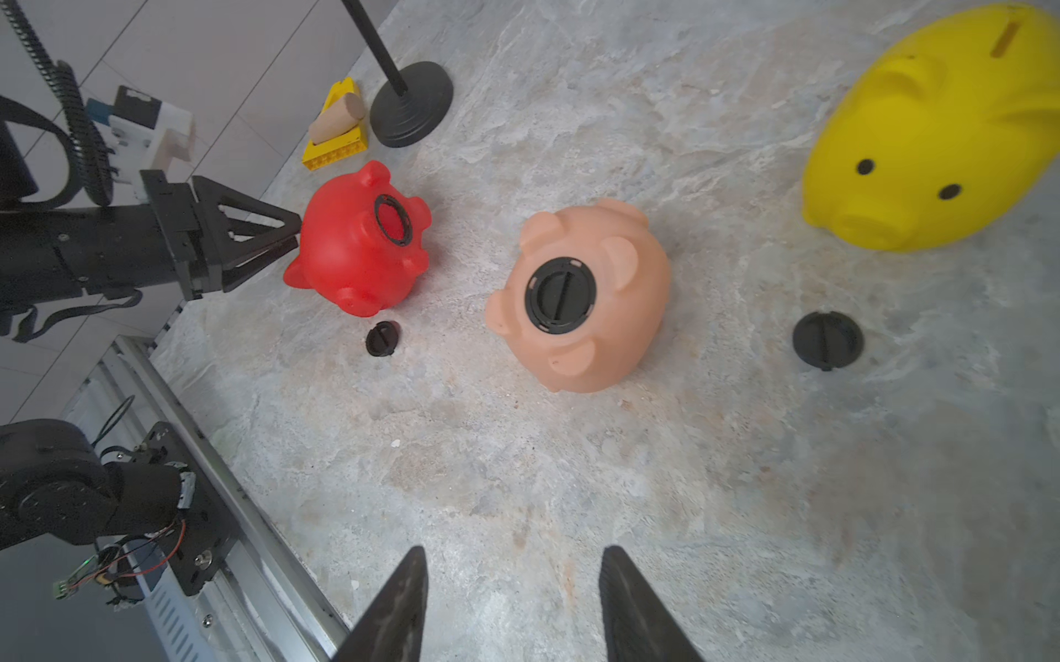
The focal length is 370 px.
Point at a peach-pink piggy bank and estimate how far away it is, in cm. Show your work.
Pixel: (578, 298)
Edge pixels: (516, 262), (657, 330)
Size in the image = √((657 − 516)² + (330 − 262)²) = 157 px
Actual size ≈ 9.6 cm
Distance from the camera = focal length × actual size ÷ size in the image = 370 × 9.6 ÷ 157 = 22.6 cm
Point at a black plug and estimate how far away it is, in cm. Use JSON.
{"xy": [383, 340], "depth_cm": 37.3}
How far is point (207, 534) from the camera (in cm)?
35.9
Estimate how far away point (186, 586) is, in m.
0.35
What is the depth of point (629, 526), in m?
0.26
